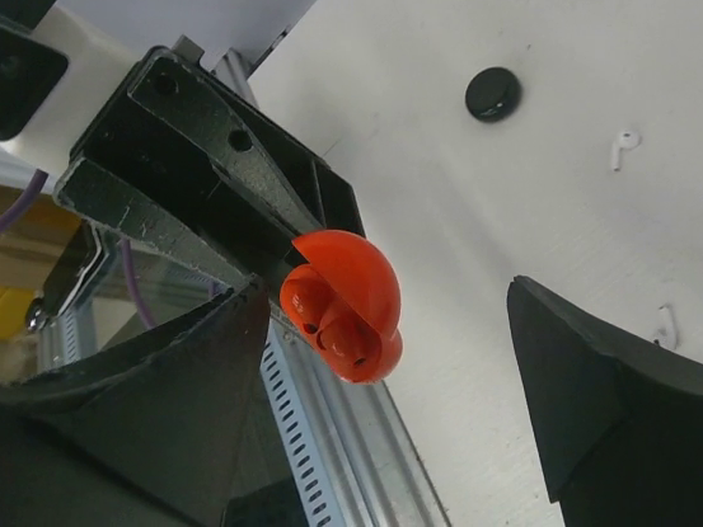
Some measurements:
width of the black puck @ (495, 89)? Measure in inches. Answer: about 1.8 in
How far off is the black puck @ (495, 89) from whoever took this picture? Measure in inches. Answer: about 16.4 in
